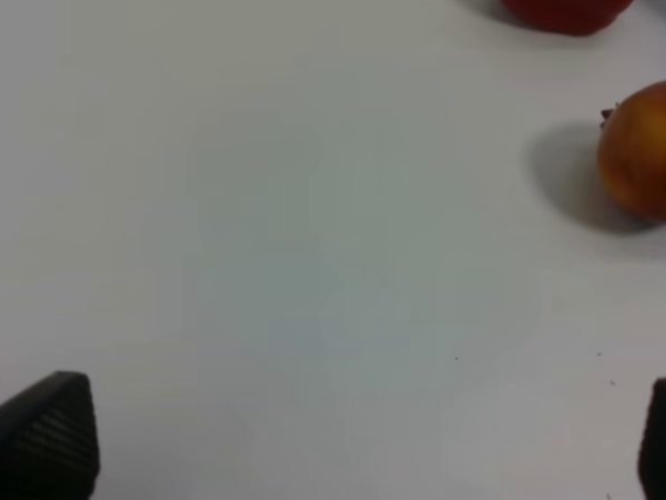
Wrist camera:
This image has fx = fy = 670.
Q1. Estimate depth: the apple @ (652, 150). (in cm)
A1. 36.7

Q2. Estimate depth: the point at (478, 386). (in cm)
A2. 35.0

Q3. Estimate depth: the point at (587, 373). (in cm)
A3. 35.4

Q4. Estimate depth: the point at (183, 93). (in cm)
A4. 46.7

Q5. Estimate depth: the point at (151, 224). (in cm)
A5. 40.7

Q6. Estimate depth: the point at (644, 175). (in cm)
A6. 37.3

